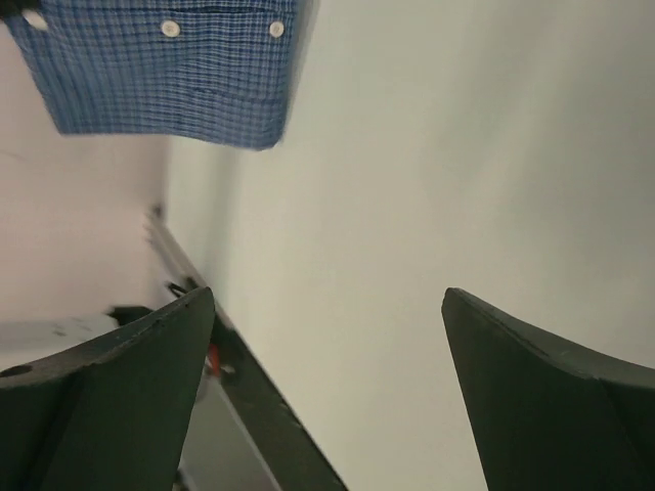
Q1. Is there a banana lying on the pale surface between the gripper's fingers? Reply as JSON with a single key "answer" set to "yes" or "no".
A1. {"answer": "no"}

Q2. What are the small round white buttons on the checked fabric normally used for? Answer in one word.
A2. Fastening

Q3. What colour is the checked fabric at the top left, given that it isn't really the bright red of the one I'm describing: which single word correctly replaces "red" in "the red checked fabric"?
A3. Blue

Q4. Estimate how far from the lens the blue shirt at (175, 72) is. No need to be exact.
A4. 0.37 m.

